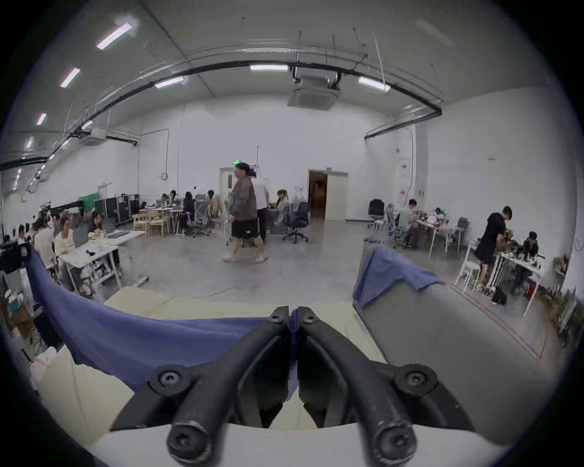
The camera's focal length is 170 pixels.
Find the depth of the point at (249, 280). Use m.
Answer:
roughly 2.416 m
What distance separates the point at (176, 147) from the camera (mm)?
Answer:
roughly 5691 mm
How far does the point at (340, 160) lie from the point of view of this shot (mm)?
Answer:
roughly 6441 mm
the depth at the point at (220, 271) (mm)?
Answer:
roughly 2612 mm
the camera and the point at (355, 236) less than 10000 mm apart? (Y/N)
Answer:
Y
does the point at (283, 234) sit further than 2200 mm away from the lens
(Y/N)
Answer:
Y
